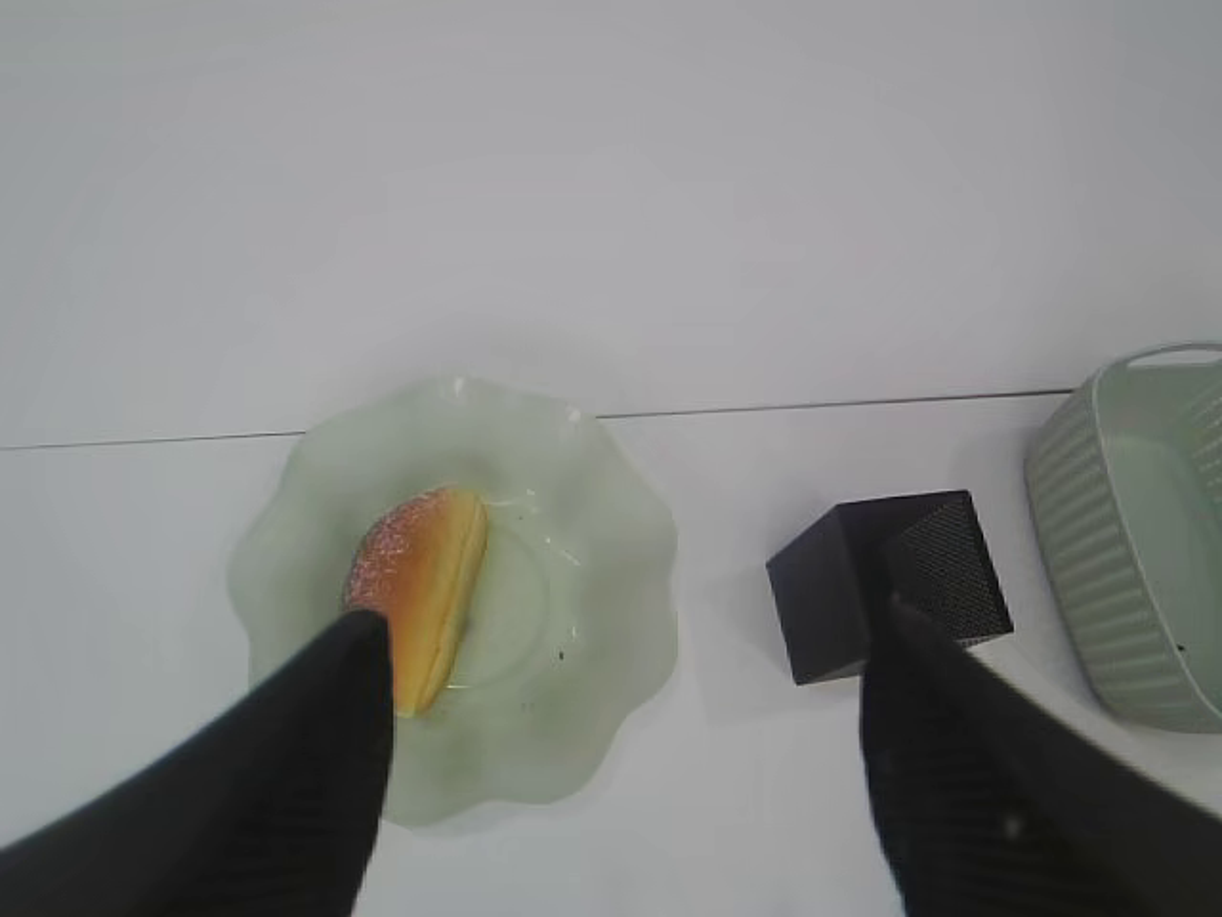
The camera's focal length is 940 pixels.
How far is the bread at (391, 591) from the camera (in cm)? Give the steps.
Actual size ~ 6.2 cm
Edge pixels: (347, 579), (469, 613)
Size in the image = sqrt((469 - 347)**2 + (613 - 579)**2) = 127 px
Depth = focal length * actual size / size in the image = 940 * 6.2 / 127 = 45.9 cm
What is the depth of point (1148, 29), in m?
0.80
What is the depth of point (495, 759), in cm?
46.0
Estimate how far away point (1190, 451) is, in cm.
63.0
